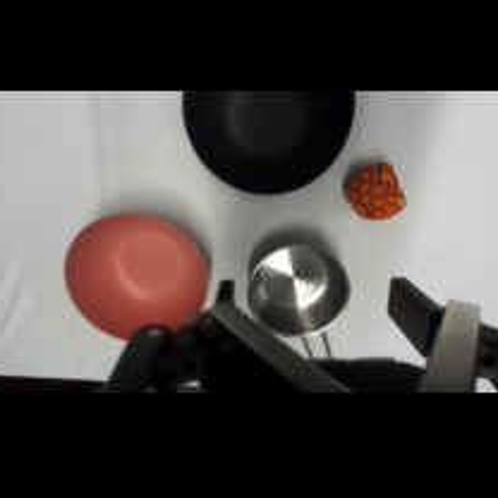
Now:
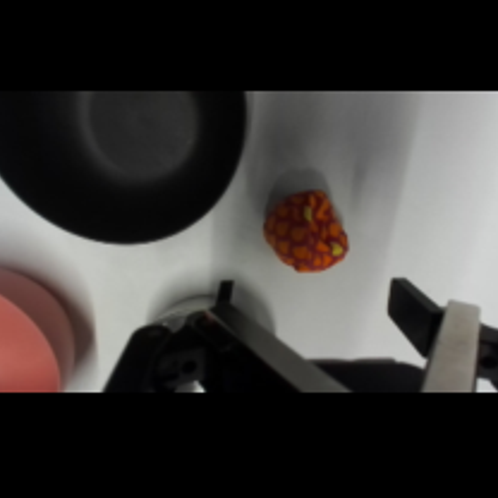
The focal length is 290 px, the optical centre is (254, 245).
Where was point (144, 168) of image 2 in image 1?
[264, 148]
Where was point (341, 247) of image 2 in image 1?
[402, 201]
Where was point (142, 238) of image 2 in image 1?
[275, 191]
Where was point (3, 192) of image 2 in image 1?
[164, 163]
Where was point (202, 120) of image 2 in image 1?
[307, 116]
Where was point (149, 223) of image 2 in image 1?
[275, 183]
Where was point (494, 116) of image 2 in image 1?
out of view
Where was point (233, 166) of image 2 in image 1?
[342, 145]
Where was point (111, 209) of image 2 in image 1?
[247, 174]
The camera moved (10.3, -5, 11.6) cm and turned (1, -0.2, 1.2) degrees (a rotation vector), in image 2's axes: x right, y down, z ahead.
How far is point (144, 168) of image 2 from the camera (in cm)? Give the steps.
Match in image 1: (264, 148)
Lens distortion: small
Corrected for the turn = (264, 148) rotated by (-1, 0.2, -1.2) degrees = (263, 153)
Parallax in x = 263 − 144 = 119 px
Pixels from centre = 263 − 254 = 9 px
Depth = (focal length × move right − pixels from centre × move ahead) ÷ parallax = (290 × 10.3 − 9 × 11.6) ÷ 119 = (2987 − 104.4) ÷ 119 = 2882.6 ÷ 119 = 24.2 cm
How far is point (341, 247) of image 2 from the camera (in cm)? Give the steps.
Match in image 1: (402, 201)
Lens distortion: small
Corrected for the turn = (402, 201) rotated by (-1, 0.2, -1.2) degrees = (402, 203)
Parallax in x = 402 − 341 = 61 px
Pixels from centre = 402 − 254 = 148 px
Depth = (focal length × move right − pixels from centre × move ahead) ÷ parallax = (290 × 10.3 − 148 × 11.6) ÷ 61 = (2987 − 1716.8) ÷ 61 = 1270.2 ÷ 61 = 20.8 cm
